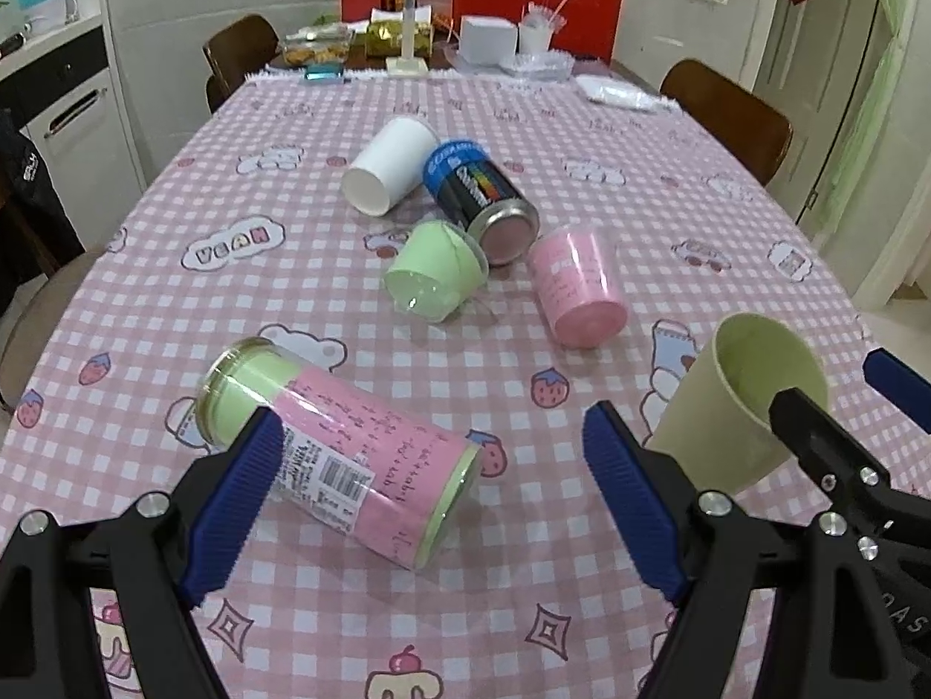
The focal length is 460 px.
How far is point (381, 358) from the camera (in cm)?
30.0
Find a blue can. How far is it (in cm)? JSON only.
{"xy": [480, 198], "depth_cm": 34.0}
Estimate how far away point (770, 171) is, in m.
0.665
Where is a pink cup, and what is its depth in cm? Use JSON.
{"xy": [576, 287], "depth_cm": 29.0}
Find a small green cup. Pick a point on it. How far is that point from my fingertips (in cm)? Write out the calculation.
Where the fingertips would meet: pixel (430, 409), depth: about 13.1 cm
Small green cup: pixel (435, 279), depth: about 29.4 cm
Ahead = object depth - fingertip depth = 29.4 - 13.1 = 16.3 cm
Right of the fingertips: about 0.3 cm
Down from the fingertips: about -4.1 cm
Distance = sqrt(ahead^2 + right^2 + down^2) = sqrt(16.3^2 + 0.3^2 + (-4.1)^2) = 16.8 cm
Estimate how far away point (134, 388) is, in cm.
26.1
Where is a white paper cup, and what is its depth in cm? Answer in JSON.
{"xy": [391, 164], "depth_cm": 39.3}
